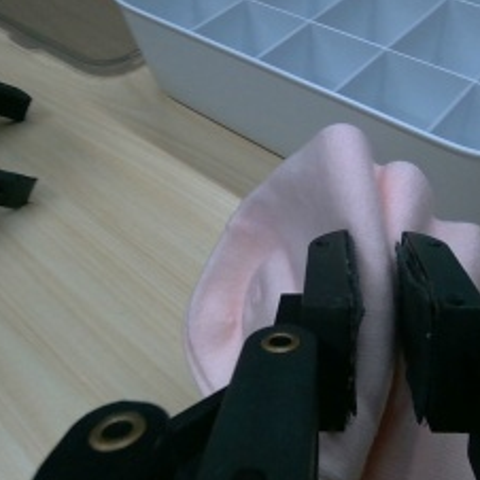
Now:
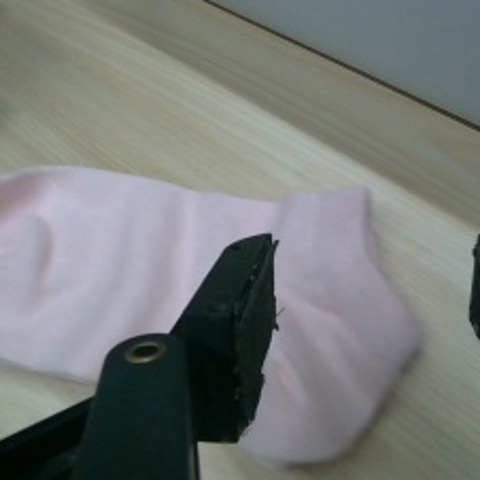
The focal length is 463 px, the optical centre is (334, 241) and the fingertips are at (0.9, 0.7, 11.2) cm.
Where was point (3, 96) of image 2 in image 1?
[47, 185]
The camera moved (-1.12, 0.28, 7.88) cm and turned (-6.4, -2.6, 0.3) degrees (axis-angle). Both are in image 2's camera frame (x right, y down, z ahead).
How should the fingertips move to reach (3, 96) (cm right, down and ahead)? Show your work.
Same point in image 1: (47, 185)
Lens distortion: small
With the camera's turn undone = (47, 185) rotated by (6.4, 2.6, -0.3) degrees = (70, 135)
Parallax in x = 70 - 3 = 67 px
Pixels from centre = 70 - 334 = -264 px
Depth = (focal length * move right - pixels from centre * move ahead) / parallax = (463 * (-1.12) - (-264) * 7.88) / 67 = (-518.56 - (-2080.32)) / 67 = 1561.76 / 67 = 23.3 cm
Right of the camera ≈ -16.9 cm
Down from the camera ≈ -7.4 cm
Offset = (right, down, depth) - fingertips = (-16.9, -7.4, 23.3) - (0.9, 0.7, 11.2) = (-17.8, -8.1, 12.1) cm
Between the fingers? no
